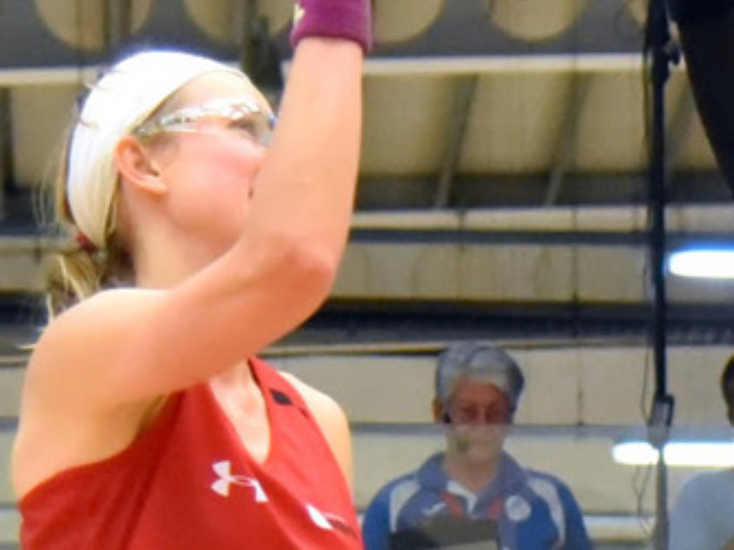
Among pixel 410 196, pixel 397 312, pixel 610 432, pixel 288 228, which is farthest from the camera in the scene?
pixel 410 196

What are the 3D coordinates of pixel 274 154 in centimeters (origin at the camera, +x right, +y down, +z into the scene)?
(-7, -10, 460)

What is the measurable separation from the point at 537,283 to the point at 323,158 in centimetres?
2962

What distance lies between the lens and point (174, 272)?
510 cm

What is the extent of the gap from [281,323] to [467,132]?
29278mm

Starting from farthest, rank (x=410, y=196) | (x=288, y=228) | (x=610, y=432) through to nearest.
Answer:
(x=410, y=196), (x=610, y=432), (x=288, y=228)

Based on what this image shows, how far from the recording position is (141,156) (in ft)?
16.8

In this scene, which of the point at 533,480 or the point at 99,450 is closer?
the point at 99,450

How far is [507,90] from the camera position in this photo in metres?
32.6

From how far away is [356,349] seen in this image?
33171mm

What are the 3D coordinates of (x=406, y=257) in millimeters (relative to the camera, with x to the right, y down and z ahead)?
(236, -105, 34413)

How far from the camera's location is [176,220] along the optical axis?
16.8ft

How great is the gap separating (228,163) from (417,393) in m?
27.6

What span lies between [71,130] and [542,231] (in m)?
27.7

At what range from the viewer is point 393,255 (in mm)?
34415

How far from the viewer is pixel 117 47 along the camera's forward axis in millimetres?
28543

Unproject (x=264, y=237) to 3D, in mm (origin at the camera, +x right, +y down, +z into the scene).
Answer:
(-82, -30, 4574)

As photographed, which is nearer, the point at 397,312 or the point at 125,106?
the point at 125,106

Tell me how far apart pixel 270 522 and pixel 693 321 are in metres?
24.8

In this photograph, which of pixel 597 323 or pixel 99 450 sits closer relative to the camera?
pixel 99 450

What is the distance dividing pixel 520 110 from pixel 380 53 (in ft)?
13.9

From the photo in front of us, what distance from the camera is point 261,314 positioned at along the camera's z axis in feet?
15.0

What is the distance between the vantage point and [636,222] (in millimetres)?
33688
